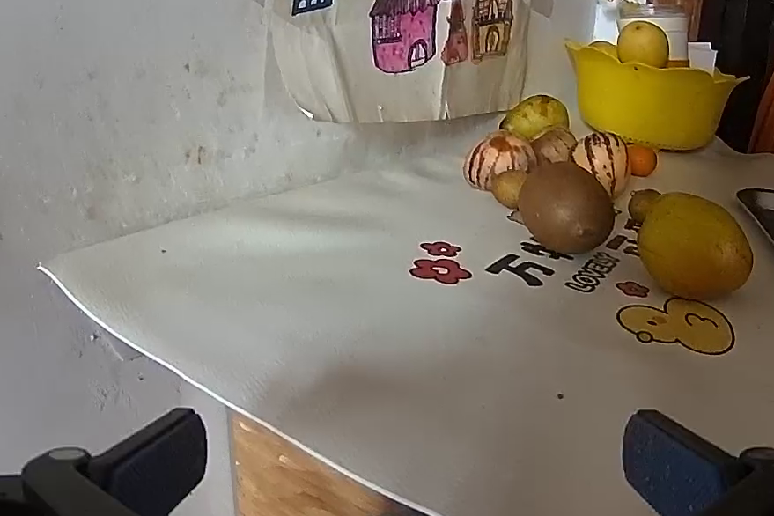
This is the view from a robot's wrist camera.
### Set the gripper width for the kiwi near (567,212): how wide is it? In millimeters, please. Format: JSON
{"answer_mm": 51}

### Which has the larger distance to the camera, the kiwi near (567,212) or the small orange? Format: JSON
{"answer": "small orange"}

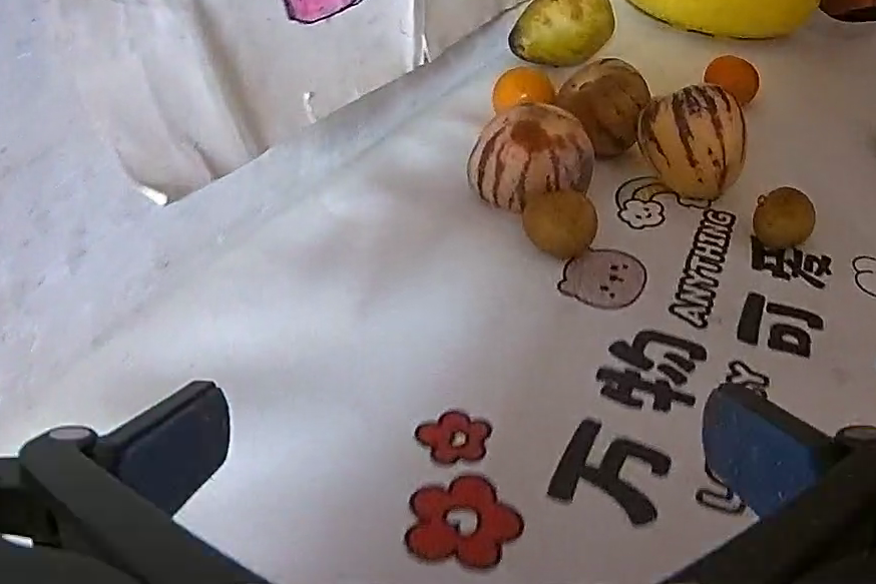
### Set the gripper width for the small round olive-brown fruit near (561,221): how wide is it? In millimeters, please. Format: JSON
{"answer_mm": 28}

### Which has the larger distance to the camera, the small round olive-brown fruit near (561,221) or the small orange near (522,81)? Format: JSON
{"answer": "small orange"}

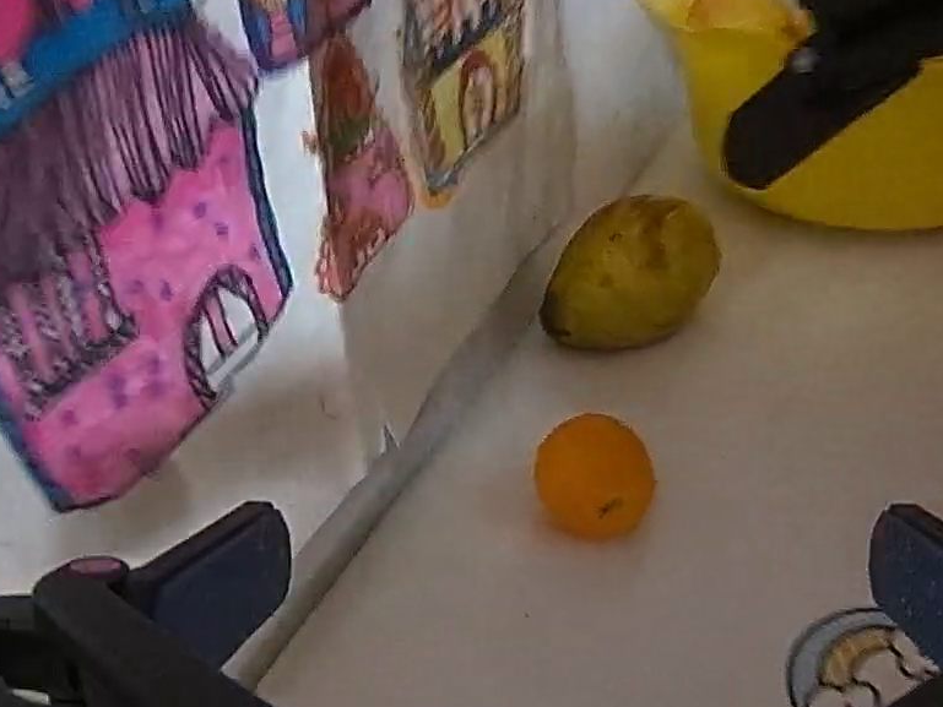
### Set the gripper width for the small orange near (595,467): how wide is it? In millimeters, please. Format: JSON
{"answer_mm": 32}

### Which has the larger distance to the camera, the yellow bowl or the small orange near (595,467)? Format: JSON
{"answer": "yellow bowl"}

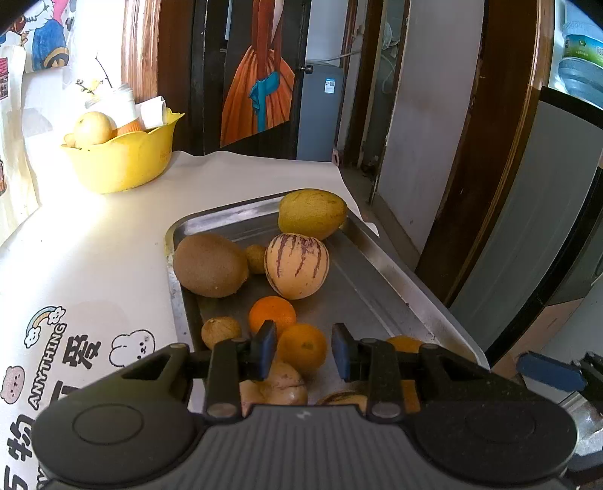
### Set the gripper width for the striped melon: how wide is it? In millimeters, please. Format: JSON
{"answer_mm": 50}

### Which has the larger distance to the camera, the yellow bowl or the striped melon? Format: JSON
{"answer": "yellow bowl"}

